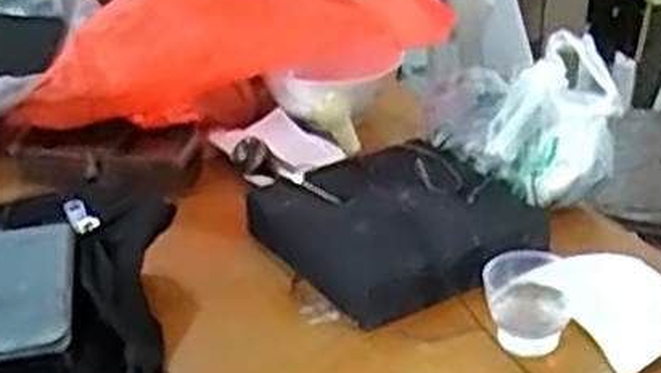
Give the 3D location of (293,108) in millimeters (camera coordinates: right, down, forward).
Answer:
(-29, -62, 855)

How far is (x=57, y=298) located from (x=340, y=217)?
0.191 meters

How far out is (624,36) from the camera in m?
2.127

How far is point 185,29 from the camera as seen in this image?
2.623ft

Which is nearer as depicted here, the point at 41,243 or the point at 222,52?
the point at 41,243

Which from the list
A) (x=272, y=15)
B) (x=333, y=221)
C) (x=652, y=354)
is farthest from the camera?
(x=272, y=15)

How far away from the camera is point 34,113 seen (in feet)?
2.666

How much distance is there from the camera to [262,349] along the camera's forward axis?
2.057 feet

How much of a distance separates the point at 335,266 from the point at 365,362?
62 mm

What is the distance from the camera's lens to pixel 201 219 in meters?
0.742

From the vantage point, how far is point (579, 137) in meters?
0.719

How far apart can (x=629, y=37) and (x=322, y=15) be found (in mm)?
1479

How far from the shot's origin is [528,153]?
28.71 inches

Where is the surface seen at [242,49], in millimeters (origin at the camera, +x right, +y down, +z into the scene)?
(-65, -101, 802)

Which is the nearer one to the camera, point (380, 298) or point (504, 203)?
point (380, 298)

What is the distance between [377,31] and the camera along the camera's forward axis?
0.806m

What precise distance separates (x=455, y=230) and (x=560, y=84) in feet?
0.531

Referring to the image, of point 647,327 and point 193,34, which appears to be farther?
point 193,34

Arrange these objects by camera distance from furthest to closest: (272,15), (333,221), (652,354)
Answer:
(272,15)
(333,221)
(652,354)

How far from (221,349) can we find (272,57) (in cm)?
26.5

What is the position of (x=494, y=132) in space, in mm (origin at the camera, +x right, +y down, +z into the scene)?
(108, -35, 701)

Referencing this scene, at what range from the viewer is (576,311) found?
608 millimetres

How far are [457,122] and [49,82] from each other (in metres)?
0.304
